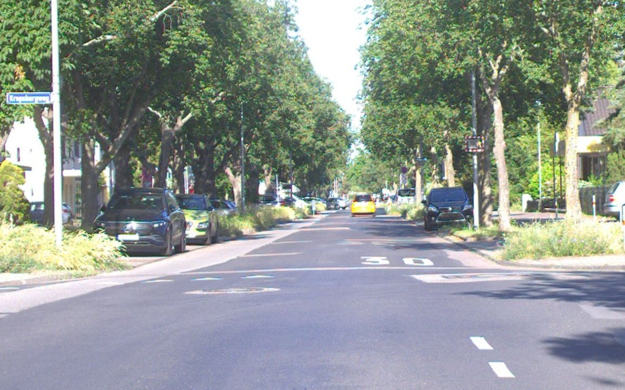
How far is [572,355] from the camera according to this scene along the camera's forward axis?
49.9 feet

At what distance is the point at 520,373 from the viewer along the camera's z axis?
14.0 meters

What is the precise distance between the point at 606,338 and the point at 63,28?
2289cm

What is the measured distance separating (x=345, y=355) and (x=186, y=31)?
3388cm

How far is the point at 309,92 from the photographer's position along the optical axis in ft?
259

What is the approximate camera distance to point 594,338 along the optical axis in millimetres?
16720

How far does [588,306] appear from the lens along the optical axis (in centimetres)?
1954

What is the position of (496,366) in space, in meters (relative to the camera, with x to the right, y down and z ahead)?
(1.41, 1.31, 14.37)

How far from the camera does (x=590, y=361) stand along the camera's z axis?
14770 mm

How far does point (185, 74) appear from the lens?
54.4 m

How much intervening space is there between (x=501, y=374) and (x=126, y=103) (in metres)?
40.7

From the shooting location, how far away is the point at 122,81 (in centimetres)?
5402

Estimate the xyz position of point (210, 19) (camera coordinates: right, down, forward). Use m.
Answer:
(-2.61, -4.46, 48.26)

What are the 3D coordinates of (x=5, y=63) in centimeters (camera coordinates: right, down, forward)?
(-633, -270, 3888)

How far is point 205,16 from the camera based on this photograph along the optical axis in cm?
4828
